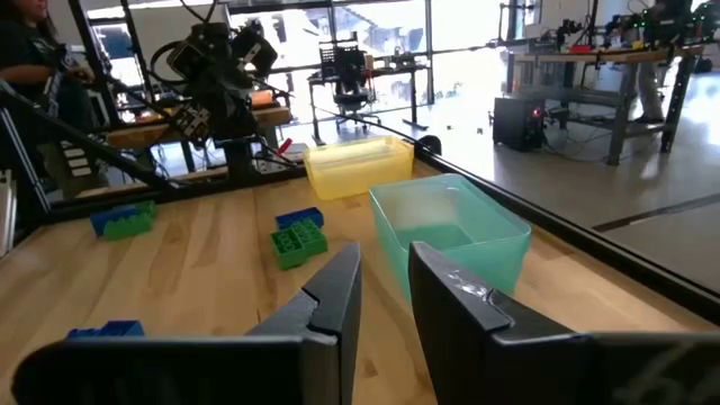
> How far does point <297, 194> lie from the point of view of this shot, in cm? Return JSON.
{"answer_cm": 66.8}
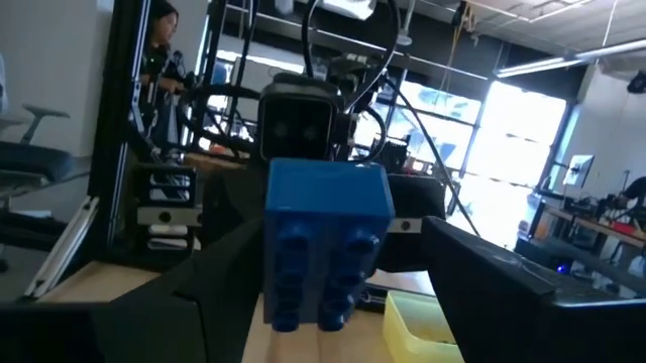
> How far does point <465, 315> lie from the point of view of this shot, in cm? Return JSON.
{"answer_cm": 8.3}
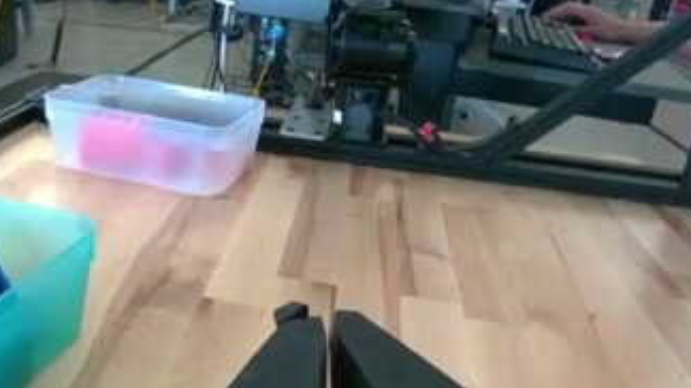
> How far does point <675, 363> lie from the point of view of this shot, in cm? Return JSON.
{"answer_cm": 37.1}
